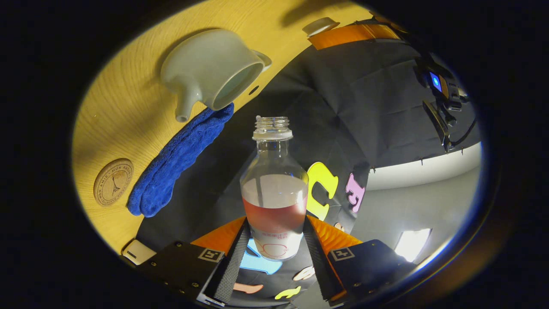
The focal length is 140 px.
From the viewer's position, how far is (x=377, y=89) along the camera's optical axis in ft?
2.096

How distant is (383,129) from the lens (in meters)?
0.782

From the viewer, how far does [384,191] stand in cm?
238.3

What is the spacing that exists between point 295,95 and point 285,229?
64.9 centimetres

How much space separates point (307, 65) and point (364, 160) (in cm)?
99.8

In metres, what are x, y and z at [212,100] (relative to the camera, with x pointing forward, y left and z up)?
(0.076, 0.042, 0.043)

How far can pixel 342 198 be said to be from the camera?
874mm

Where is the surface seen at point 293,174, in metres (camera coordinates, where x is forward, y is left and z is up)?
(0.101, -0.013, -0.014)

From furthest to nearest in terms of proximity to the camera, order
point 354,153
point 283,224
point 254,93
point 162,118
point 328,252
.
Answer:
1. point 354,153
2. point 254,93
3. point 162,118
4. point 283,224
5. point 328,252

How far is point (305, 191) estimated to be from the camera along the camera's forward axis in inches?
4.18

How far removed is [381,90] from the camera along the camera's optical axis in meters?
0.644

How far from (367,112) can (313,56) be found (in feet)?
1.697

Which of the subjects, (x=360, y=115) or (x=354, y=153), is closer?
(x=360, y=115)

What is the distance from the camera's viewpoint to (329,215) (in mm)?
766

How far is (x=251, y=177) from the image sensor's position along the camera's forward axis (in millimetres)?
102

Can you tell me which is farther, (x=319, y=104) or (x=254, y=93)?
(x=319, y=104)

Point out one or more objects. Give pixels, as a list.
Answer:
- water bottle [274, 189]
- lid [319, 25]

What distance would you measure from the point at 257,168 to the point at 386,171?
284.1 cm
